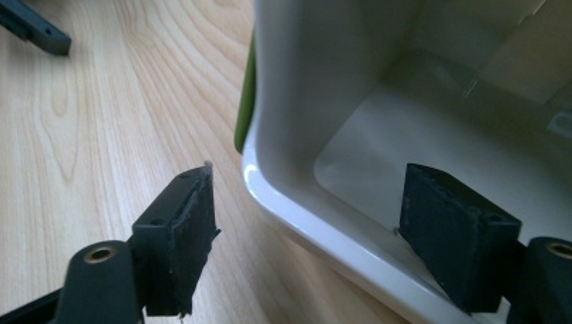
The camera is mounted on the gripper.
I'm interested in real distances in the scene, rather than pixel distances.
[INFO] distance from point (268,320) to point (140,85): 158mm
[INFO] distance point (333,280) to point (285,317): 26mm
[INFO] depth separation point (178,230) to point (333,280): 68mm
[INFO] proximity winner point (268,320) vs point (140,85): point (268,320)
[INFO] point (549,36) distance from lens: 147mm
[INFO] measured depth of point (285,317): 128mm
